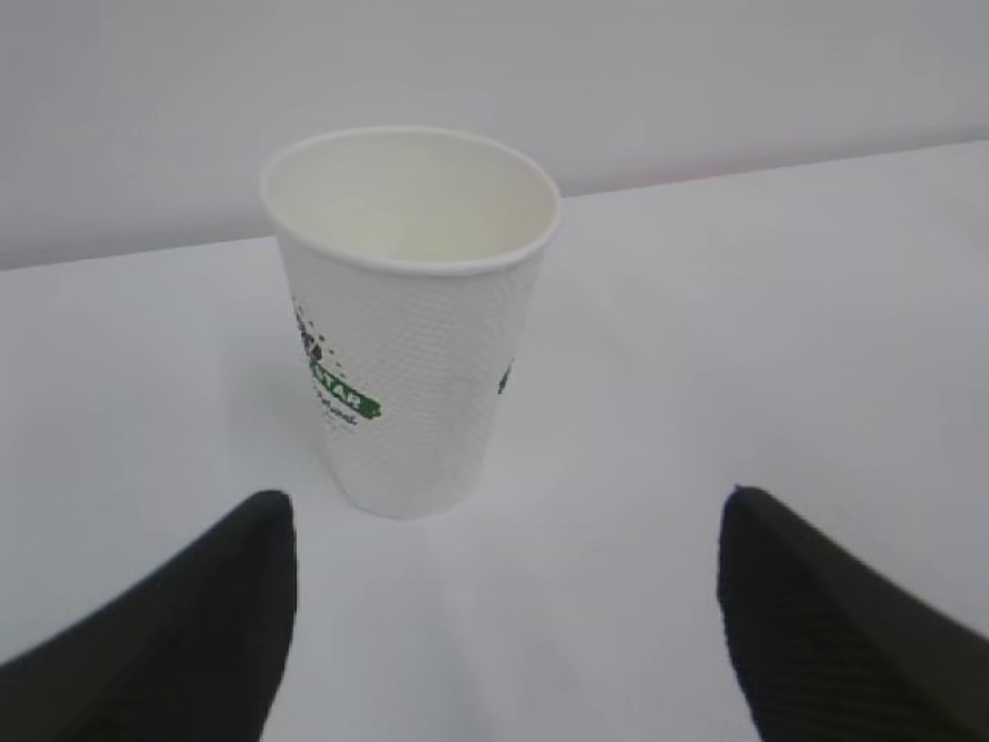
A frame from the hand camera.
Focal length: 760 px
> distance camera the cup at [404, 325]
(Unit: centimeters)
20.3 centimeters from the camera.
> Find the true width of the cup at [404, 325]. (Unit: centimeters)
Looks like 7.2 centimeters.
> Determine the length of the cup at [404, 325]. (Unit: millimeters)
around 121 millimeters
